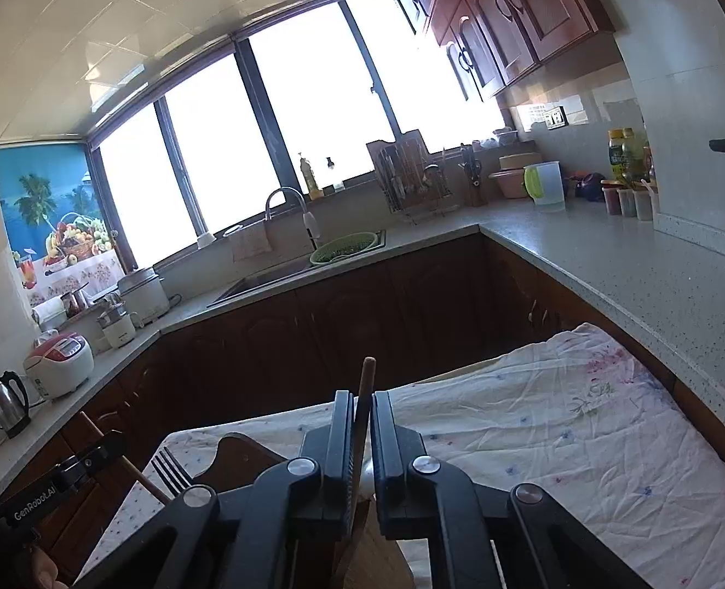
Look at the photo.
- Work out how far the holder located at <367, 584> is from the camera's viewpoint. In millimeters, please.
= 130
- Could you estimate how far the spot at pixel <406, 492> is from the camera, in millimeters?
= 72
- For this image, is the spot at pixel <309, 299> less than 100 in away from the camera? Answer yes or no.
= Yes.
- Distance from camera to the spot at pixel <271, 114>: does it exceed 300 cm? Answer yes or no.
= No.
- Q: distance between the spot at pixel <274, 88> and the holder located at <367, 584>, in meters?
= 2.136
